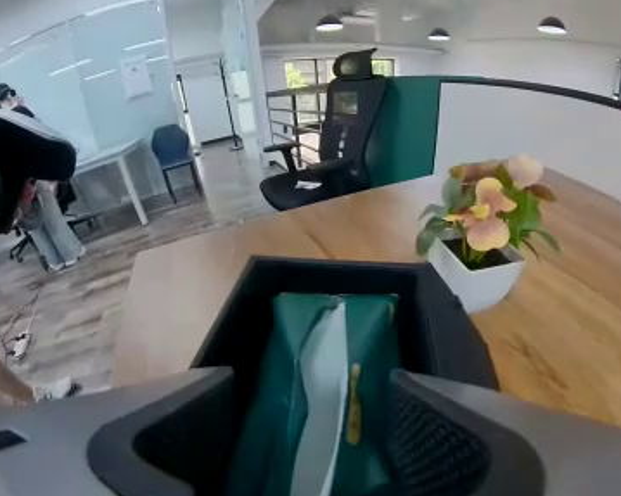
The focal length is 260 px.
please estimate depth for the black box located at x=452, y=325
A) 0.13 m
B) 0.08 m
A
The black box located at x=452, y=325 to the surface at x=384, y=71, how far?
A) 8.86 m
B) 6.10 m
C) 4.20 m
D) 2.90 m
B
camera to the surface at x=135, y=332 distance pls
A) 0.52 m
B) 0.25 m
B
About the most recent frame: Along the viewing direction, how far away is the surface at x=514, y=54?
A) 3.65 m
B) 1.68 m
A
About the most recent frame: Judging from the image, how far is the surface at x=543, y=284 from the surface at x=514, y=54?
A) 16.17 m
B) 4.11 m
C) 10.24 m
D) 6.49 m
D
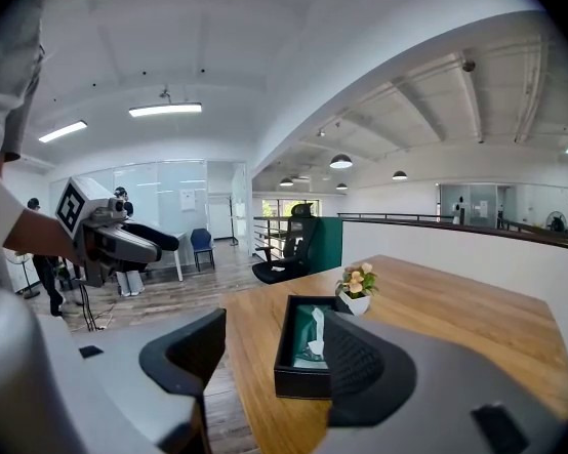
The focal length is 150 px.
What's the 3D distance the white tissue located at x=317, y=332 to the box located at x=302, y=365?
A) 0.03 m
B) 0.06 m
B
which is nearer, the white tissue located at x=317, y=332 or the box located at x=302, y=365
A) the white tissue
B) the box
B
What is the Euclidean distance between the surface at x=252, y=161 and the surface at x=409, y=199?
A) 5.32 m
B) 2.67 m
A
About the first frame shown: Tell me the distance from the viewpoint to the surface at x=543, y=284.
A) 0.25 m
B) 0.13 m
A
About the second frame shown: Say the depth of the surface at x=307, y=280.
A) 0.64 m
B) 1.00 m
A
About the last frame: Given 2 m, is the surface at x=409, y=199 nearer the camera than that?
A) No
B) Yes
A
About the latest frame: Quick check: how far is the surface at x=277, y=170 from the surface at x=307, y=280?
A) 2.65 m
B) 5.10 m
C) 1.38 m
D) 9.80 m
B
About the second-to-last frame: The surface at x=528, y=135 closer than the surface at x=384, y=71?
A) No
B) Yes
B
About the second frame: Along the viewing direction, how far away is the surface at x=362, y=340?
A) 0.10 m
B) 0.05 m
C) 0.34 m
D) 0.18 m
B
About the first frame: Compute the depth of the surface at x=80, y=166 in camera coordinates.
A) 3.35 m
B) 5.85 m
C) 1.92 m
C
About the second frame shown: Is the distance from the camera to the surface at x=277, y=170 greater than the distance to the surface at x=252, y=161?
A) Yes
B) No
A
